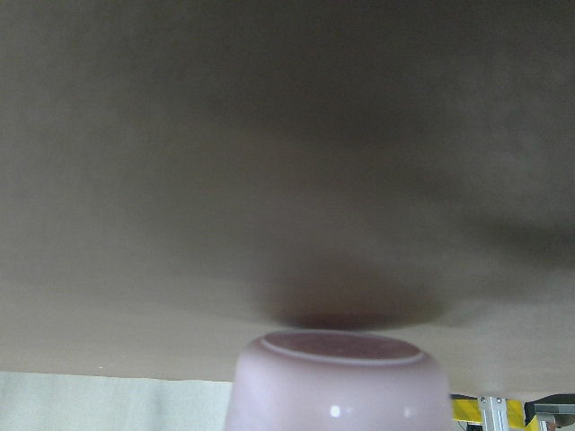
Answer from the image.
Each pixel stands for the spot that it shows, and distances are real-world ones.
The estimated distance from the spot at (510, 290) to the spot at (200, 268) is 6.0 cm.
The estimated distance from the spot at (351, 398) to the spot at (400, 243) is 4.4 cm.
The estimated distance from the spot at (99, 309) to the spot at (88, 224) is 6.5 cm.
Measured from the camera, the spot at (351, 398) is 8.8 cm away.
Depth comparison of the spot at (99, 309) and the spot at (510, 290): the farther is the spot at (99, 309).
